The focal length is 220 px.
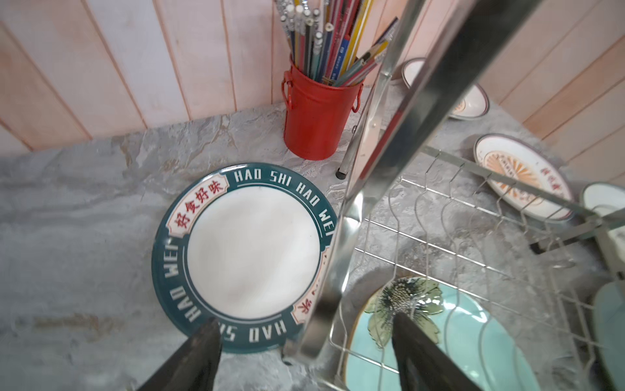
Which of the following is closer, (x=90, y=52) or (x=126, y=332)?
(x=126, y=332)

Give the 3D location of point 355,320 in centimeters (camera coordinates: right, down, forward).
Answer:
(5.1, 11.2, 22.2)

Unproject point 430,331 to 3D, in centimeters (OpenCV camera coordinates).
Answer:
(13.5, 13.2, 23.8)

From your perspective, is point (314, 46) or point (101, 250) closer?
point (314, 46)

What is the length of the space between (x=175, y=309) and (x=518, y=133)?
2.281 ft

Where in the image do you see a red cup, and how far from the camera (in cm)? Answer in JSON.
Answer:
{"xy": [314, 115], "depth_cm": 27.9}

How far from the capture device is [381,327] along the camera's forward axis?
229 millimetres

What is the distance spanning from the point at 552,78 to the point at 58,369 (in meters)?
0.907

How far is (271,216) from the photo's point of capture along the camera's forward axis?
0.284 metres

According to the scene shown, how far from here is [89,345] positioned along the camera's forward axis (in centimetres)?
19.3

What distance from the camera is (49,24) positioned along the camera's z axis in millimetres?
225

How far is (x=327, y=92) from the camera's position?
0.251 m

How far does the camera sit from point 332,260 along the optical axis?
0.118 meters

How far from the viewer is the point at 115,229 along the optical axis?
0.245 meters

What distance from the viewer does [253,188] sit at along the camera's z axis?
29.0cm

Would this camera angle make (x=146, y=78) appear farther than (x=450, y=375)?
Yes

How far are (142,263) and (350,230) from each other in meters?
0.234

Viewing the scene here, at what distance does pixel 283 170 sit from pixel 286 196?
33 mm

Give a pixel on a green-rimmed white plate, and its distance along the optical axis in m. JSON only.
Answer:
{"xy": [253, 250], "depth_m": 0.260}
